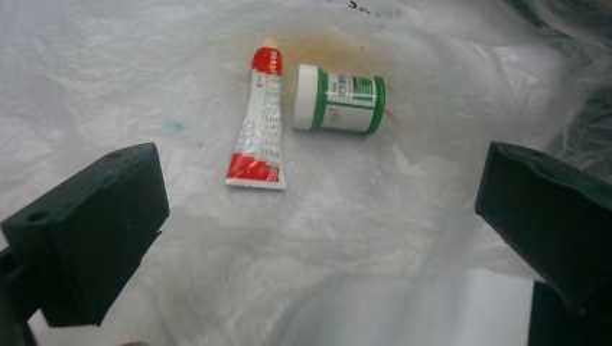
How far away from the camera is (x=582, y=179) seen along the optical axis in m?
0.063

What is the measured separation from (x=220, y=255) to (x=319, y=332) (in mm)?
58

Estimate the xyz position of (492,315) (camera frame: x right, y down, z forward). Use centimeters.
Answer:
(9.3, 7.1, 15.5)

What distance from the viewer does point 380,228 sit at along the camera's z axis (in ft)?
0.576

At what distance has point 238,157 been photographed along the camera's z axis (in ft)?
0.593

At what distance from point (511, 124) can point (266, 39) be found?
0.211 meters

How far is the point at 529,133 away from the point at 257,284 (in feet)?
0.737

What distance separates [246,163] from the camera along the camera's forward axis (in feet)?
0.588

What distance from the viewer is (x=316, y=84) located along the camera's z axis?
188 mm

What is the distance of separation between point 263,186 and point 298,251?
4.1 cm

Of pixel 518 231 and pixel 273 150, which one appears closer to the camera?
pixel 518 231

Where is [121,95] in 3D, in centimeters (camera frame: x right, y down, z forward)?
(-12.0, -5.0, 20.2)

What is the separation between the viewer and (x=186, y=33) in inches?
10.05

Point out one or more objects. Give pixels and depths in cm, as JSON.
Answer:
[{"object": "red-and-white tube", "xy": [257, 123], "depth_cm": 19.5}, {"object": "green-and-white jar", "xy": [339, 100], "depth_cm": 19.0}]

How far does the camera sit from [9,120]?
0.176 metres

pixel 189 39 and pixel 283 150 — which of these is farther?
pixel 189 39

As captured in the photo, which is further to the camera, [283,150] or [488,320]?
[283,150]

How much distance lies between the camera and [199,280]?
14.4 centimetres
